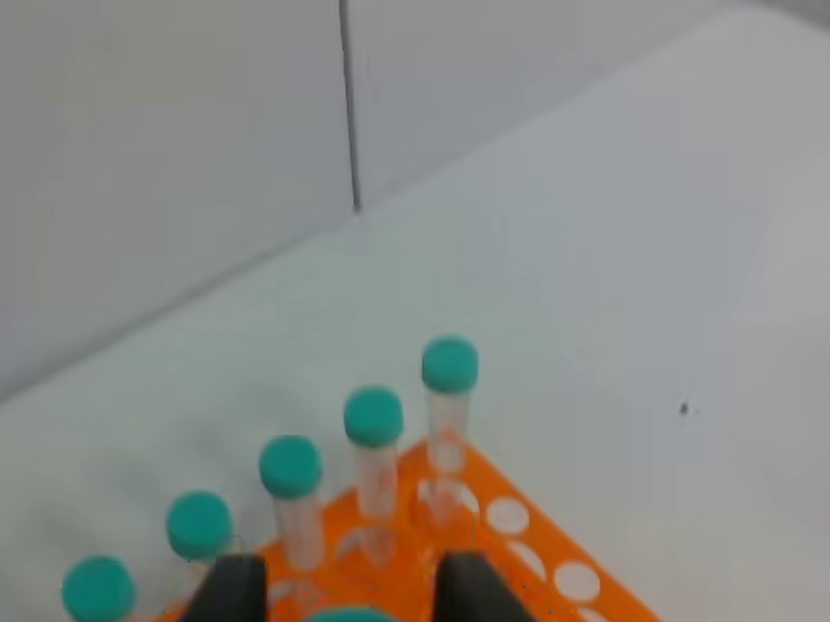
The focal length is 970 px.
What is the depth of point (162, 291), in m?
0.515
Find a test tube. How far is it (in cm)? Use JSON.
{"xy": [451, 355], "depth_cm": 33.7}
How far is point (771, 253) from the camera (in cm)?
54.4
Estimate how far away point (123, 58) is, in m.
0.418
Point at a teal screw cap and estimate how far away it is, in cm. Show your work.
Location: (99, 590)
Endpoints: (68, 608), (129, 577)
Apparent span = sqrt((129 - 68)**2 + (608 - 577)**2) = 68 px
Real span ~ 1.9 cm
Depth = focal length * real span / apparent span = 970 * 1.9 / 68 = 27.1 cm
